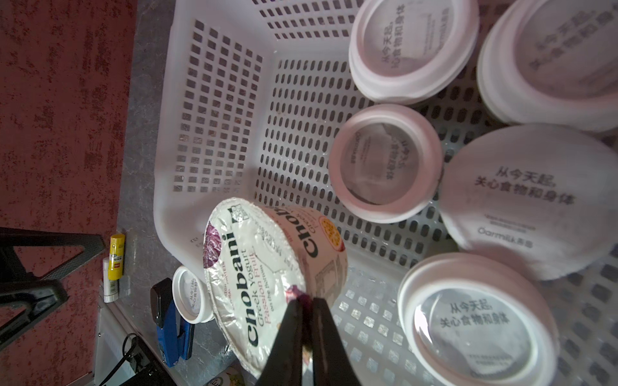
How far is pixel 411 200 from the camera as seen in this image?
0.128 metres

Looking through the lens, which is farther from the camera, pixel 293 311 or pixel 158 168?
pixel 158 168

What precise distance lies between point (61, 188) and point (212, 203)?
1.552 ft

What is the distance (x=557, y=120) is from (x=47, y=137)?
72.7 cm

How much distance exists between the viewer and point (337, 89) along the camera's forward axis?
0.755 feet

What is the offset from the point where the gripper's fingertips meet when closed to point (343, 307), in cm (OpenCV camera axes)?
(4.2, 7.3, 14.6)

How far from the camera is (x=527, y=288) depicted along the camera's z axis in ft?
0.348

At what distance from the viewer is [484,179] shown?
0.389 feet

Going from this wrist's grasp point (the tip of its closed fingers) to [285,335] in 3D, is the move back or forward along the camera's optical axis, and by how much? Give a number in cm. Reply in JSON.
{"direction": "back", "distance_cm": 2.2}

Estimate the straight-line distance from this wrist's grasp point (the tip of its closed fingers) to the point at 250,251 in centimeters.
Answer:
4.0

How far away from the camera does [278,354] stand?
0.067 meters

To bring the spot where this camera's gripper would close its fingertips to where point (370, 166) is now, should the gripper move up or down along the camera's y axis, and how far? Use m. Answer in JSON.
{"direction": "up", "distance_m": 0.065}

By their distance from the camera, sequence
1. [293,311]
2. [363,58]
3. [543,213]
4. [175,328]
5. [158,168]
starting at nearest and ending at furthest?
[293,311] → [543,213] → [363,58] → [158,168] → [175,328]

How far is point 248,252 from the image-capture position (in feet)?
0.382

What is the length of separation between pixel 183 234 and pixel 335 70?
230mm

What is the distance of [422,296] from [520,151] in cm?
8.7

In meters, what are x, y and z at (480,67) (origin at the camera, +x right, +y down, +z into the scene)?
(0.095, -0.061, 0.117)

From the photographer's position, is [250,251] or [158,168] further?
[158,168]

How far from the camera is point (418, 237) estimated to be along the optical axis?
7.72 inches

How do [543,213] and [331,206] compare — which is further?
[331,206]

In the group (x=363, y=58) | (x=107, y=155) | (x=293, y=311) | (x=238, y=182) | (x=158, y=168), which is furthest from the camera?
(x=107, y=155)

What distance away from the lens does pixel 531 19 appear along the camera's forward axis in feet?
0.332

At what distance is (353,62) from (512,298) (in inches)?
5.83

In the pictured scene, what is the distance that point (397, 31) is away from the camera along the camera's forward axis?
0.137 m

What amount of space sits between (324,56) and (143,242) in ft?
1.627

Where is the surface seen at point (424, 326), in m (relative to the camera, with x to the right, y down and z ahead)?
(0.072, 0.077, 0.131)

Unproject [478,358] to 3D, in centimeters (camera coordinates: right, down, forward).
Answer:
(9.7, 8.8, 12.0)
